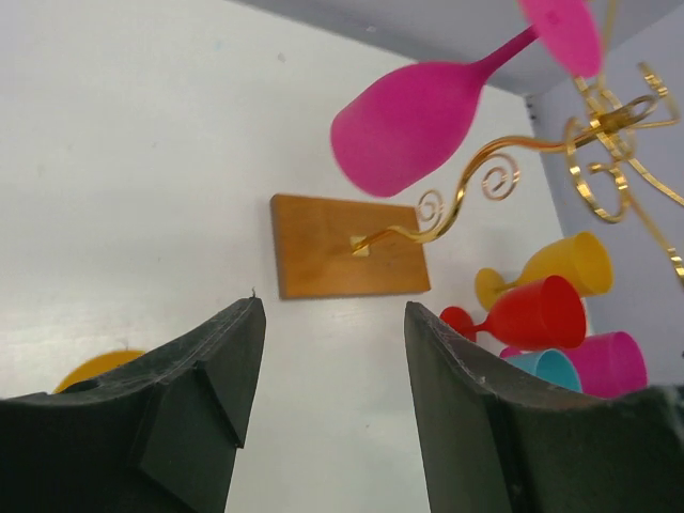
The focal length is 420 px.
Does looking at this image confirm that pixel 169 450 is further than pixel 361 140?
No

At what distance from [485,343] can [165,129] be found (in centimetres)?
51.1

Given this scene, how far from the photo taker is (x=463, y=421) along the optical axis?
0.243ft

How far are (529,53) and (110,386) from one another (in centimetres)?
92.5

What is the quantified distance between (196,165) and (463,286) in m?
0.406

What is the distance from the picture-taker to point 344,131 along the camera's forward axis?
310mm

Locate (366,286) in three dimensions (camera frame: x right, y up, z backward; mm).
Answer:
(24, -32, -508)

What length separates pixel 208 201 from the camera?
45.4 centimetres

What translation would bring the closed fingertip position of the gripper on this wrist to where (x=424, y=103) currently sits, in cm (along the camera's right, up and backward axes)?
(5.5, 11.8, -11.9)

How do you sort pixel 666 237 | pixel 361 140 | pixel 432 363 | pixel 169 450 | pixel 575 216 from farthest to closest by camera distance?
pixel 575 216 > pixel 666 237 > pixel 361 140 > pixel 432 363 > pixel 169 450

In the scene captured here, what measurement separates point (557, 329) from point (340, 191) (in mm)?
307

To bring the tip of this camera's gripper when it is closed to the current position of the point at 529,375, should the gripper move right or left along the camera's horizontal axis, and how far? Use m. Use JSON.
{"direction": "right", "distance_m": 0.041}

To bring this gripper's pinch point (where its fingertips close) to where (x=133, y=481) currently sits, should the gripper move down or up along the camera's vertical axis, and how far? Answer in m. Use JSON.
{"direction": "down", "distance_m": 0.019}

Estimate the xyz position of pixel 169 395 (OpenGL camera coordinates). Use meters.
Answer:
(-0.031, -0.024, -0.074)

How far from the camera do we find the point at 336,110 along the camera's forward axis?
23.24 inches

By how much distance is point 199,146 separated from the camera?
1.530ft

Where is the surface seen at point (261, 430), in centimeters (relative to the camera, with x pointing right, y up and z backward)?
(-8.5, -16.9, -41.6)

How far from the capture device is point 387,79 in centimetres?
27.8

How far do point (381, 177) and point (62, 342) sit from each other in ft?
0.985

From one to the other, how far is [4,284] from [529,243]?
29.02 inches

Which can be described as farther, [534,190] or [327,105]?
[534,190]

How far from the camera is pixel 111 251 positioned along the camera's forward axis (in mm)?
391

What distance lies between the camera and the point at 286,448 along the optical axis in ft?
1.394

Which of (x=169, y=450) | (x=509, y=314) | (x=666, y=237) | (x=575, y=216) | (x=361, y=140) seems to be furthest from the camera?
(x=575, y=216)

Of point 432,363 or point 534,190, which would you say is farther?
point 534,190

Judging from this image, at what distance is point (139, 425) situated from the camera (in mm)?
63

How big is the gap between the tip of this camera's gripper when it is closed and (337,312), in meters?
0.353
